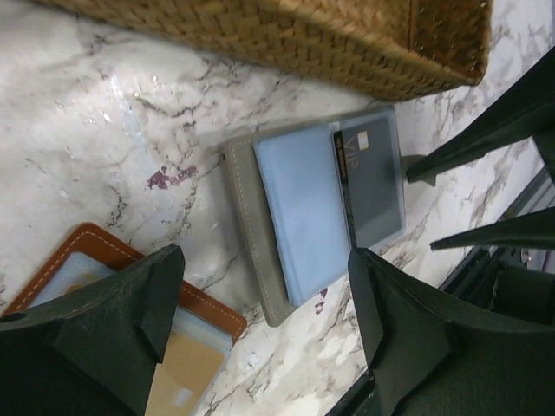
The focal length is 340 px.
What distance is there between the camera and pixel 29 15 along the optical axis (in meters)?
0.126

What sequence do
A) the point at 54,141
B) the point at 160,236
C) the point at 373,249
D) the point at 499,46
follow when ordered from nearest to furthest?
the point at 54,141 < the point at 160,236 < the point at 373,249 < the point at 499,46

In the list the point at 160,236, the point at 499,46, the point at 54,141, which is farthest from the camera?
the point at 499,46

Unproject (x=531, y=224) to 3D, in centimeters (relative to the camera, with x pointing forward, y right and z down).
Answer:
(16.3, 12.2, 0.6)

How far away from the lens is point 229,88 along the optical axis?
179mm

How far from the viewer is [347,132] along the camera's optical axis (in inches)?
8.58

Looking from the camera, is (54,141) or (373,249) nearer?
(54,141)

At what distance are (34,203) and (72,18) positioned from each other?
0.075m

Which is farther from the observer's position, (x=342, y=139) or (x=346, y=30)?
(x=342, y=139)

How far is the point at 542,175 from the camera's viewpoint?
0.507 metres

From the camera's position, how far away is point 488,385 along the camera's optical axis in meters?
0.056

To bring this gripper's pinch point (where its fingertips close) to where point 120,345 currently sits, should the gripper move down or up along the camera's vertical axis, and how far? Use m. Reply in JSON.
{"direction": "down", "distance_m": 0.018}

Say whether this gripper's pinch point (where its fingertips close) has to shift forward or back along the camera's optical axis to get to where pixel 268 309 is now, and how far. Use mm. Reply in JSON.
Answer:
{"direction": "forward", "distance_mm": 34}

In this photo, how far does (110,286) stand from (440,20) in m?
0.274

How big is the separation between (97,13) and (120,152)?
0.177 ft

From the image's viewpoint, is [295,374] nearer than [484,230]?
No

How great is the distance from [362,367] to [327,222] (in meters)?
0.145

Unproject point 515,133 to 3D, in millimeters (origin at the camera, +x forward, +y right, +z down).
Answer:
(180, 126, -43)

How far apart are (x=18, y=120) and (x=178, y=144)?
62mm

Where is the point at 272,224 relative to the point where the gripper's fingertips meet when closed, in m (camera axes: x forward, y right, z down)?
(0.034, 0.003, -0.012)

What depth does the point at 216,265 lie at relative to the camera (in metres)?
0.184

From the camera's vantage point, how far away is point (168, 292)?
13.2 centimetres

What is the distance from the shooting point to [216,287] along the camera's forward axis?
0.610 feet

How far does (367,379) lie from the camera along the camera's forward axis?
11.28 inches

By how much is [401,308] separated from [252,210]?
100 millimetres

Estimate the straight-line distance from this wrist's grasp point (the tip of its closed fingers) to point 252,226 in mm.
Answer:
29

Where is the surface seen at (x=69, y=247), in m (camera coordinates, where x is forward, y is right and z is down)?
(0.135, -0.084, 0.014)
